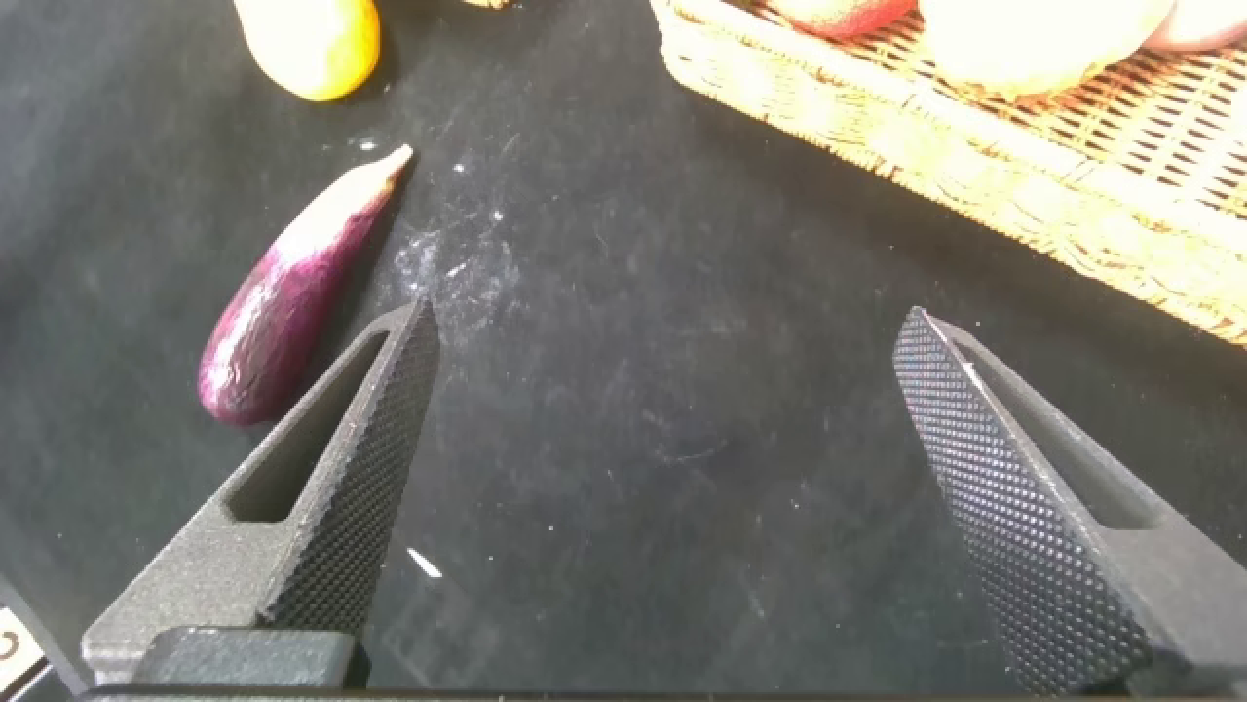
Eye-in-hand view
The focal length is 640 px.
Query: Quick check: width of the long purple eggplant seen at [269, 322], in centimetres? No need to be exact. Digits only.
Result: 4
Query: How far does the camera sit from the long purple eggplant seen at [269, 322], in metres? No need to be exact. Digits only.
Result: 0.32
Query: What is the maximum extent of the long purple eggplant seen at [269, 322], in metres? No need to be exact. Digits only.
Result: 0.14
